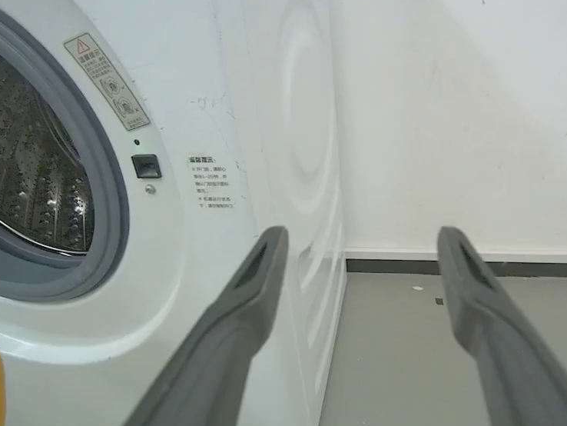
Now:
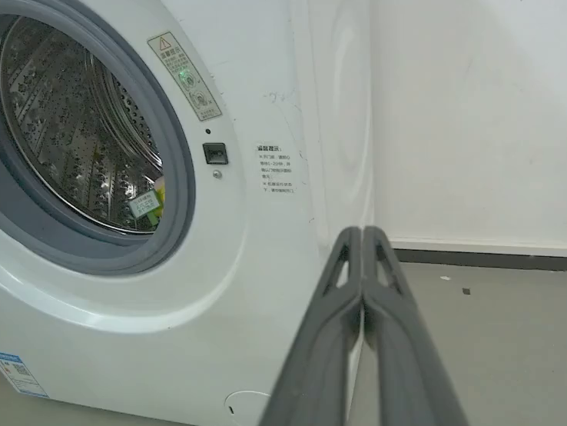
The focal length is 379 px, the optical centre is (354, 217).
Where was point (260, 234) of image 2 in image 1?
[199, 254]
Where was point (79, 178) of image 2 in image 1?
[22, 195]
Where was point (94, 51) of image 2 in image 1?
[7, 56]
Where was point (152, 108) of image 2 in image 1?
[73, 118]
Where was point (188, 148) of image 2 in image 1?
[117, 160]
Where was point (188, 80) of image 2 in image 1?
[111, 86]
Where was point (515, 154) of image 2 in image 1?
[484, 160]
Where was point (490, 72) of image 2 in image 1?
[455, 78]
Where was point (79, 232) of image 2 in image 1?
[13, 254]
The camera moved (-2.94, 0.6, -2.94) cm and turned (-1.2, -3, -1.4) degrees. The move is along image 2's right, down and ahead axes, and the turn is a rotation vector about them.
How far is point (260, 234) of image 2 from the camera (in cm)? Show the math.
In image 1: (199, 254)
Lens distortion: small
Corrected for the turn = (199, 254) rotated by (1.2, 3, 1.4) degrees = (221, 242)
Disparity in x = 221 - 260 = -39 px
Pixels from centre = 221 - 354 = -133 px
Depth = (focal length * move right - pixels from centre * move ahead) / disparity = (379 * (-2.94) - (-133) * (-2.94)) / (-39) = (-1114.26 - 391.02) / (-39) = -1505.28 / (-39) = 38.6 cm
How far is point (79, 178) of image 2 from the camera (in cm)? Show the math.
In image 1: (22, 195)
Lens distortion: too large to triangulate
Estimated depth ≈ 60.3 cm
